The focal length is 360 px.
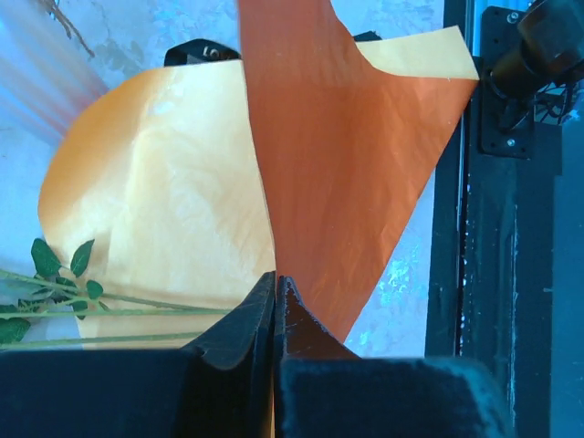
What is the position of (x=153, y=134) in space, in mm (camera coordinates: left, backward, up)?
(160, -394, 97)

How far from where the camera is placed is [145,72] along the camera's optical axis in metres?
0.376

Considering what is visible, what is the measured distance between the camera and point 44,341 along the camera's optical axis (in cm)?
35.6

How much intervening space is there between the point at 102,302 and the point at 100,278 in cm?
2.5

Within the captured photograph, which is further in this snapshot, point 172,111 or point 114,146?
point 172,111

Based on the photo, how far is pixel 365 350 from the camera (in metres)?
0.074

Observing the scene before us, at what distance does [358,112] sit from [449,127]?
0.520 feet

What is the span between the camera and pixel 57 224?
0.368 metres

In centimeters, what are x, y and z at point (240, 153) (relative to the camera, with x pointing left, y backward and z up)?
(6.6, -40.6, 7.8)

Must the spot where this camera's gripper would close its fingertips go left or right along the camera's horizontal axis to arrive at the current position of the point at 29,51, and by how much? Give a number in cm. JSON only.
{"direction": "left", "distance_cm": 16.4}

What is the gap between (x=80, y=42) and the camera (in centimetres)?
40.1

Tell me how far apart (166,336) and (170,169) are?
179mm

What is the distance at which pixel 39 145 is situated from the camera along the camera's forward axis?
14.99 inches

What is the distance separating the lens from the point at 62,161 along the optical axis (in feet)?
1.055

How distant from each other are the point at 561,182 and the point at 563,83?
0.136 metres

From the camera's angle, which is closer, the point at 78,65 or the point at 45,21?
the point at 45,21

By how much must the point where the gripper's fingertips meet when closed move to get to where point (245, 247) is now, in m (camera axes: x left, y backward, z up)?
(0.049, -0.244, -0.004)

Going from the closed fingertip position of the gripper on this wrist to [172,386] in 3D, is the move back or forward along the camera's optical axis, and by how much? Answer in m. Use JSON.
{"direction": "back", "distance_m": 0.104}

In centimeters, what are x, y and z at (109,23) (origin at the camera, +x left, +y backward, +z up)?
(21.8, -40.8, 23.0)

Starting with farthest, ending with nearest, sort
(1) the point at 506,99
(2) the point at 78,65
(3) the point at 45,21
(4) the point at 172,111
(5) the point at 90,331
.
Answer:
(1) the point at 506,99, (4) the point at 172,111, (5) the point at 90,331, (2) the point at 78,65, (3) the point at 45,21

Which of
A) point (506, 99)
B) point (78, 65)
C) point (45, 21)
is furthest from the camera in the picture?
point (506, 99)

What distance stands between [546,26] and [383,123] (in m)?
0.171

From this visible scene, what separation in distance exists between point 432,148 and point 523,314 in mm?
222

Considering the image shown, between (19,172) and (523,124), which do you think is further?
(523,124)

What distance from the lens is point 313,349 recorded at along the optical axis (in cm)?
7.4

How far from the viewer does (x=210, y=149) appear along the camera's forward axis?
0.402 meters

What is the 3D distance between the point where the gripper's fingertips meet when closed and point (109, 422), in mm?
112
